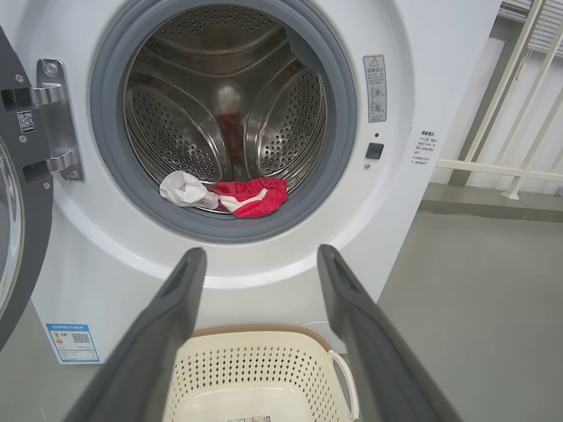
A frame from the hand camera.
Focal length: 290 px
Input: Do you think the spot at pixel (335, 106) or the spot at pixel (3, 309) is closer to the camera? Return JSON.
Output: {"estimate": "spot at pixel (3, 309)"}
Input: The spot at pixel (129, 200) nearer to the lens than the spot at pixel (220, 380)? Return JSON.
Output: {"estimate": true}
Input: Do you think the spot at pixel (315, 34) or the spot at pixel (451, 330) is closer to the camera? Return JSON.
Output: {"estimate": "spot at pixel (315, 34)"}
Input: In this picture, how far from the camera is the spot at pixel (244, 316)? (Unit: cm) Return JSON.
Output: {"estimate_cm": 52.2}
